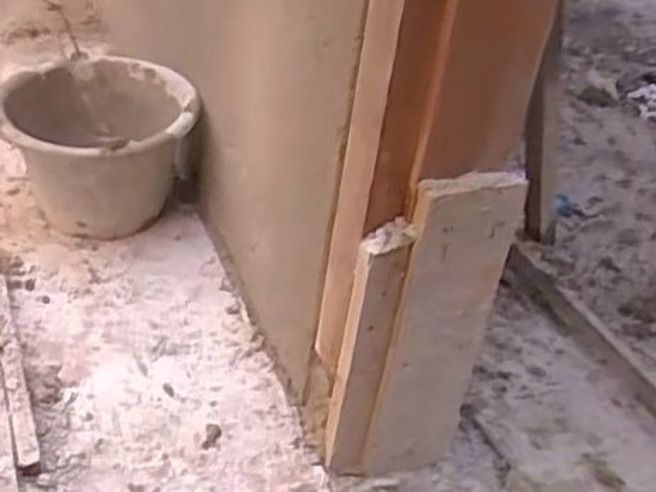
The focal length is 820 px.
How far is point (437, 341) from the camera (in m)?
0.722
